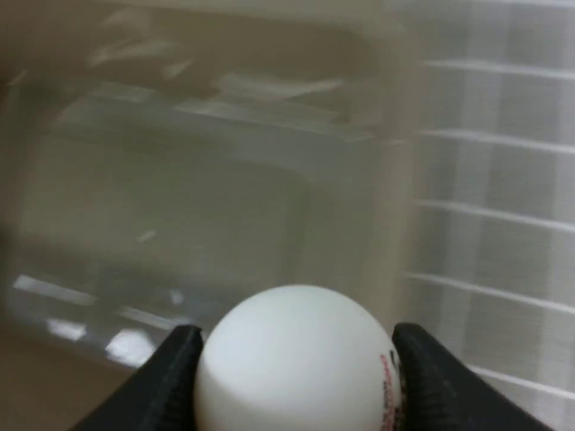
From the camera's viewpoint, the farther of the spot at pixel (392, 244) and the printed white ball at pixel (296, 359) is the spot at pixel (392, 244).
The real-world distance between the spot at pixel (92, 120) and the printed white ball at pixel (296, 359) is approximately 29.1 cm.
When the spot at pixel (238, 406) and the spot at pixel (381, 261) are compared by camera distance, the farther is the spot at pixel (381, 261).
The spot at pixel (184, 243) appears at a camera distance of 31.8 cm.
